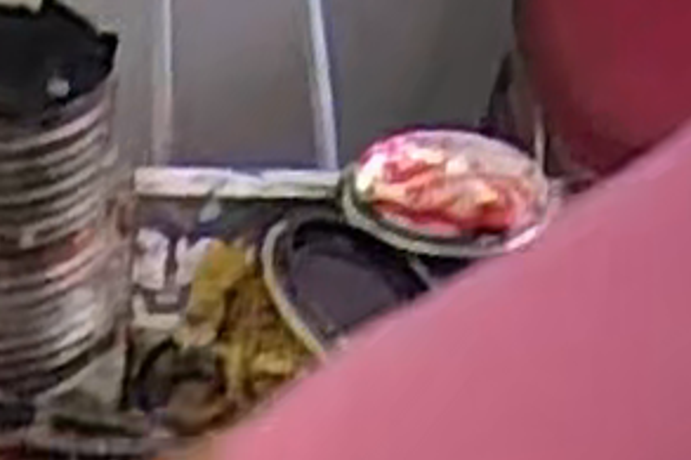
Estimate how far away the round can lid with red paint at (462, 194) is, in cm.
94.2
